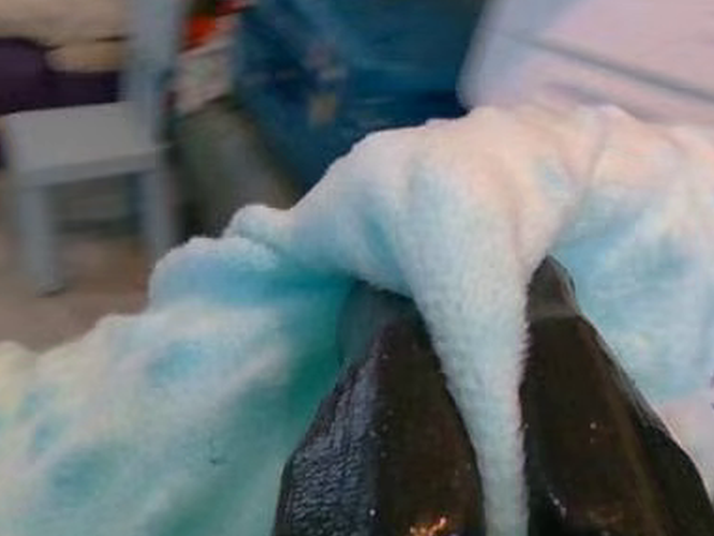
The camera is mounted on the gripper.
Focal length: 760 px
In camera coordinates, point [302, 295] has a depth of 11cm.
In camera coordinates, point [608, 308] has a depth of 11cm.
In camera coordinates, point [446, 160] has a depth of 8cm.
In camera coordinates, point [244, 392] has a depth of 10cm.
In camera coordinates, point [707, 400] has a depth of 13cm.
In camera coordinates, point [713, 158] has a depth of 13cm.
